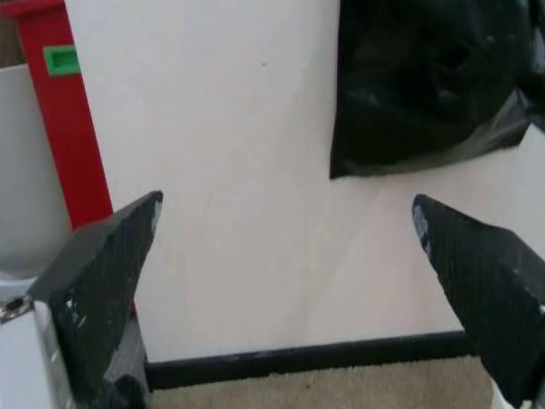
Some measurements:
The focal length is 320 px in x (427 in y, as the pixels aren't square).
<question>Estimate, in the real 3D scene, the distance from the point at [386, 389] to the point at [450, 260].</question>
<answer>about 66.0 cm</answer>
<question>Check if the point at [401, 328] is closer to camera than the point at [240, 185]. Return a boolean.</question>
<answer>false</answer>
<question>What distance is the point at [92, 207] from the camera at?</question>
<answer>about 68.3 cm</answer>
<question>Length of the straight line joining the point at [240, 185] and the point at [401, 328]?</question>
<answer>about 41.7 cm</answer>
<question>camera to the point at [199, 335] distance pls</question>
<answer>about 65.7 cm</answer>
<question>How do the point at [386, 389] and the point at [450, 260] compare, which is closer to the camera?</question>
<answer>the point at [450, 260]</answer>
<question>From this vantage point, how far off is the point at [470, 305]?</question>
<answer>about 9.4 cm</answer>
